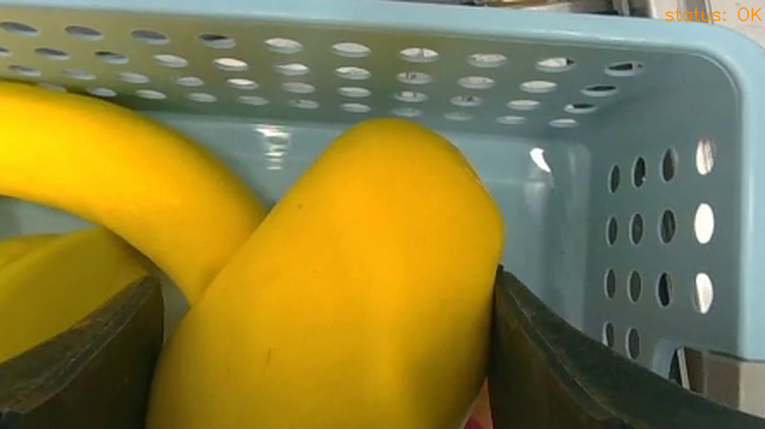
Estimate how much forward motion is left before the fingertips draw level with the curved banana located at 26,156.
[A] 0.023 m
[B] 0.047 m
B
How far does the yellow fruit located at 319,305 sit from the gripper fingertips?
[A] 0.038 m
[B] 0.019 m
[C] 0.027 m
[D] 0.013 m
A
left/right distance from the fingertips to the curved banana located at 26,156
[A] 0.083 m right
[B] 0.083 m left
B
